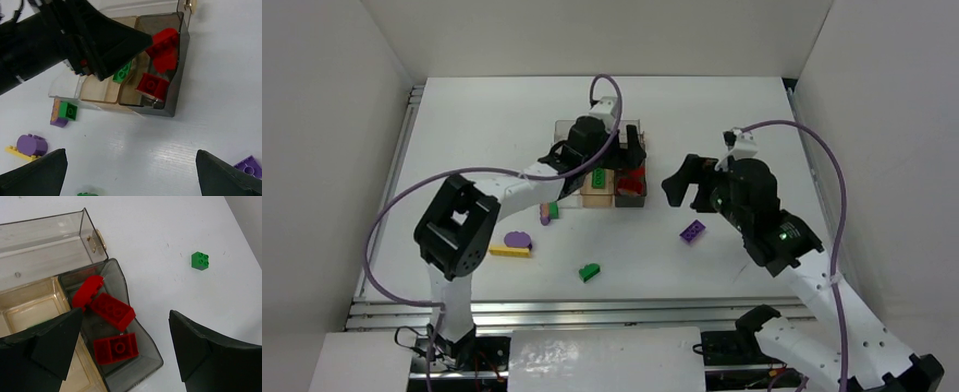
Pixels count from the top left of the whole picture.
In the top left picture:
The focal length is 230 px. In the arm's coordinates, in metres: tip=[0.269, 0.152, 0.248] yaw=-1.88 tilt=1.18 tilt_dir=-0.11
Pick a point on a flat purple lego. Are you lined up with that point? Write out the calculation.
Flat purple lego: at (250, 167)
Where the gripper would land if it went straight down: (202, 174)
Offset right in the image ≈ 0.069 m
Offset up in the image ≈ 0.006 m
Image right, in the arm's axes = (cos(yaw), sin(yaw)) = (cos(-1.88), sin(-1.88)) = (-0.304, -0.953)
Image up, in the arm's axes = (-sin(yaw), cos(yaw)) = (0.953, -0.304)
Move = offset right × image right + offset up × image up = 0.069 × (-0.304, -0.953) + 0.006 × (0.953, -0.304) = (-0.015, -0.068) m
Target = tip + move = (0.269, 0.152) + (-0.015, -0.068) = (0.254, 0.084) m
Distance to move = √((-0.015)² + (-0.068)²) = 0.070 m
Lined up (within 0.02 m)? 0.070 ≥ 0.02, so no
